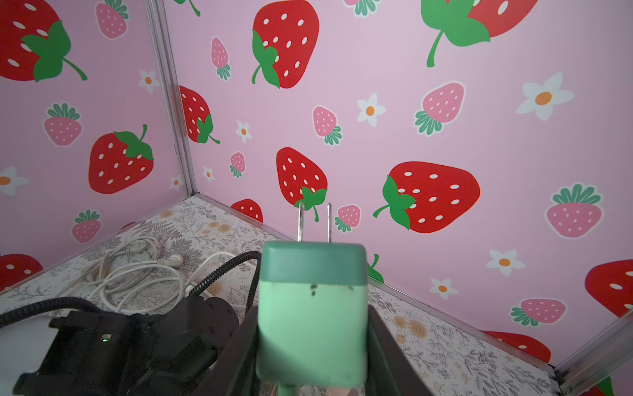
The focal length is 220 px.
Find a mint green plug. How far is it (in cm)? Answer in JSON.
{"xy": [313, 277], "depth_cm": 7.8}
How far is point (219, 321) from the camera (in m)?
0.246
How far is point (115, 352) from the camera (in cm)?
18.9
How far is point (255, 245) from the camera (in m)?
0.689
